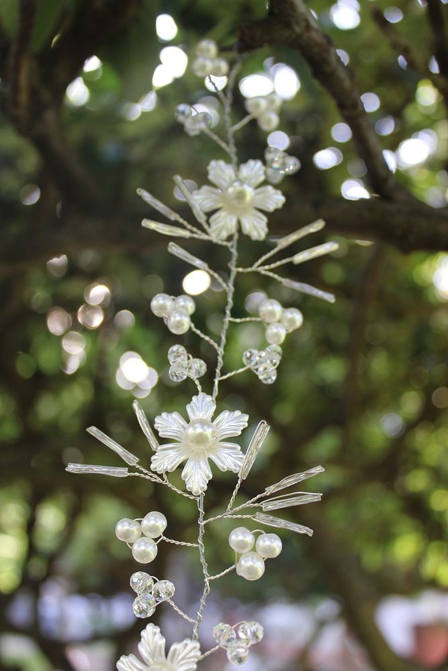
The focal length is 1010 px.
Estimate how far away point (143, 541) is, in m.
0.22
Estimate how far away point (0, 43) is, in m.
0.30
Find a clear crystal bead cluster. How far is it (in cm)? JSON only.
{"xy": [238, 639], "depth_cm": 21.7}
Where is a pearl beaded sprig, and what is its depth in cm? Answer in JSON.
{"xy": [250, 556], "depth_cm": 22.3}
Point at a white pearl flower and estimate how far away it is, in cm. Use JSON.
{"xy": [199, 442], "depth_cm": 22.7}
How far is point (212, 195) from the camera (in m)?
0.26
